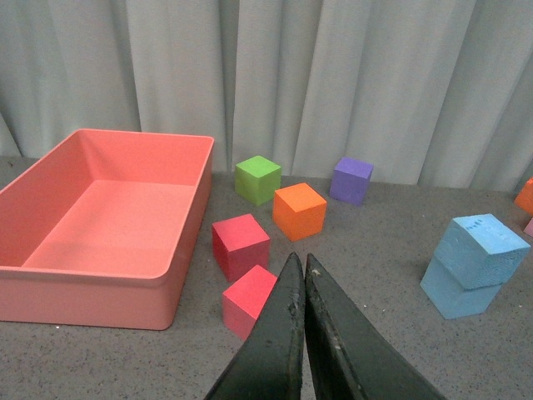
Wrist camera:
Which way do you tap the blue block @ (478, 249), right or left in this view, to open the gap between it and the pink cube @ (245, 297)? Right.
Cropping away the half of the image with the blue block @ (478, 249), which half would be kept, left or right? Left.
